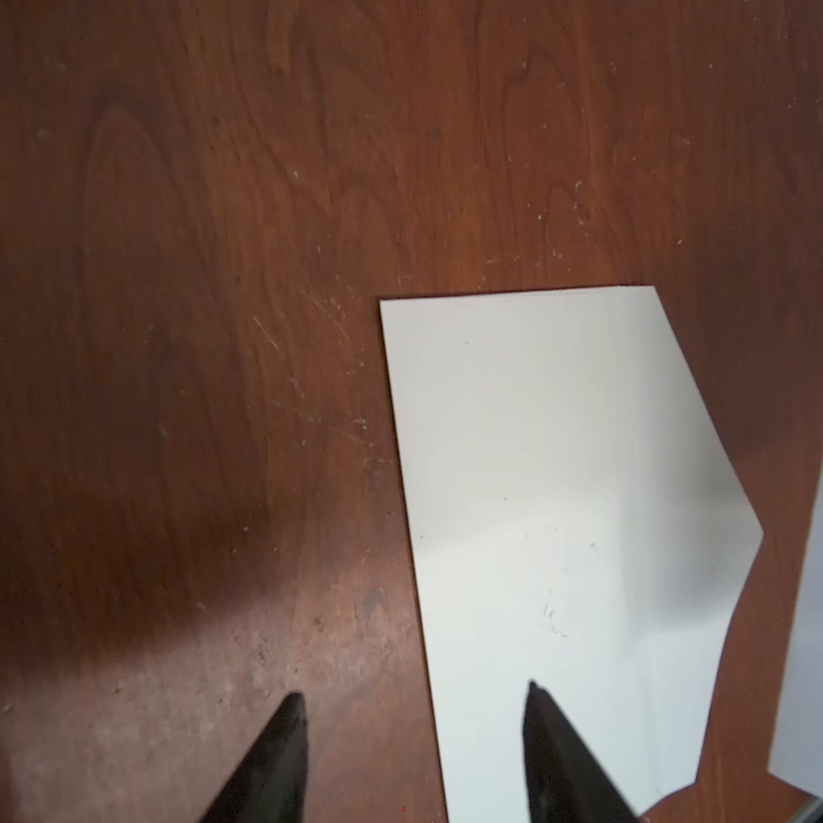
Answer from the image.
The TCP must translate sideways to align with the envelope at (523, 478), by 4.2 cm to the right.
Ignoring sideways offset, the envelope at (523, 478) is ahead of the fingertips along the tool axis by 9.5 cm.
